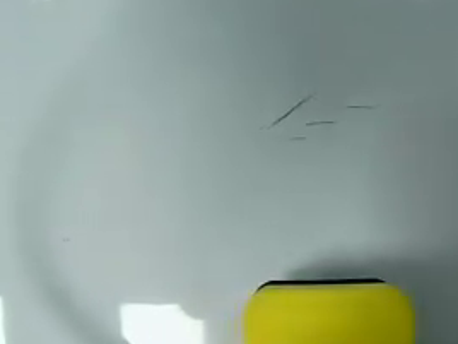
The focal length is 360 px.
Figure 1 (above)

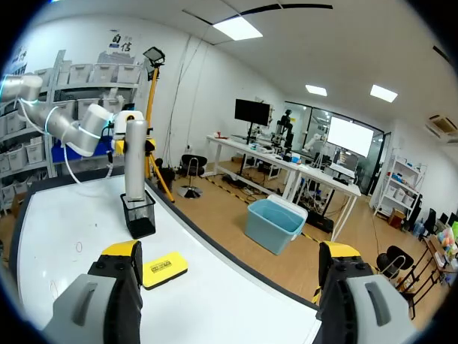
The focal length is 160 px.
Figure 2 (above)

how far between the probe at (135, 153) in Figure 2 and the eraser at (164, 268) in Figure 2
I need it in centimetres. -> Around 24.6 cm.
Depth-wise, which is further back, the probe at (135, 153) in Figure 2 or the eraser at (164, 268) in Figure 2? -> The probe.
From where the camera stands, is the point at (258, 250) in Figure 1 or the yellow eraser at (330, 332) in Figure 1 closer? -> The yellow eraser at (330, 332) in Figure 1.
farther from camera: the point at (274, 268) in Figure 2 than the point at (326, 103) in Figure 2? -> No.
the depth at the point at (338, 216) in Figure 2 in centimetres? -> Around 236.7 cm.
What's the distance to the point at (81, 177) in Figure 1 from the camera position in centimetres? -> Around 17.0 cm.
